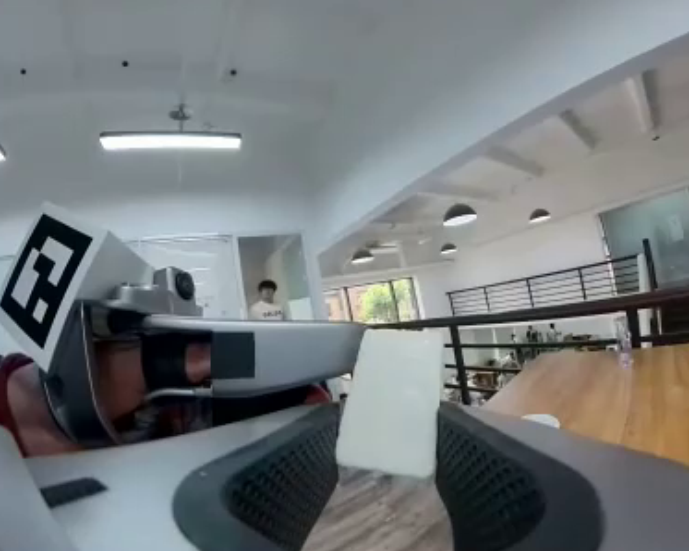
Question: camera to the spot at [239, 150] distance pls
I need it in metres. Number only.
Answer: 3.24

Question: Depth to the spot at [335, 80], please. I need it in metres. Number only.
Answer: 2.69

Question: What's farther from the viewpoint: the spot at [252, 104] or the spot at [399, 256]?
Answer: spot at [399, 256]

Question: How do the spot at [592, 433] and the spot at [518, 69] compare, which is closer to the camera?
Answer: spot at [592, 433]

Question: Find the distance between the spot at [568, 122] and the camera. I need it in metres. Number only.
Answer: 3.46

